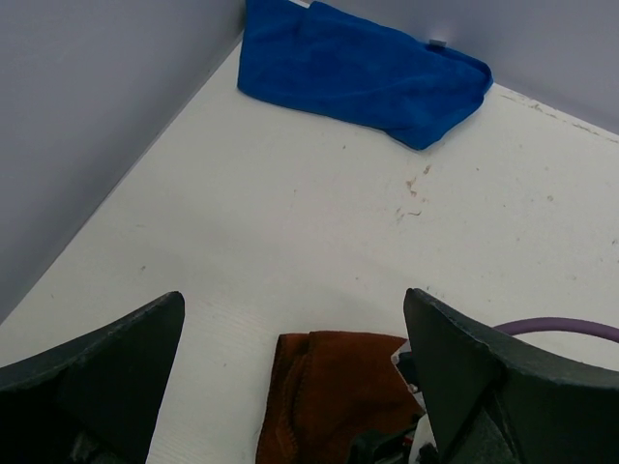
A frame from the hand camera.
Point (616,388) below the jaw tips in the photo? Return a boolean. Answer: True
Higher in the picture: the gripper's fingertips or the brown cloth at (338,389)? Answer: The gripper's fingertips
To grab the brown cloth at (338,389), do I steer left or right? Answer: right
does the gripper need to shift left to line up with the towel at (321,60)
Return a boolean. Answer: False
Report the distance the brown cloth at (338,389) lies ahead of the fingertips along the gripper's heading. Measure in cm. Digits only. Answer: 4
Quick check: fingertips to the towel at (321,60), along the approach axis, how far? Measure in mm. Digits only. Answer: 433
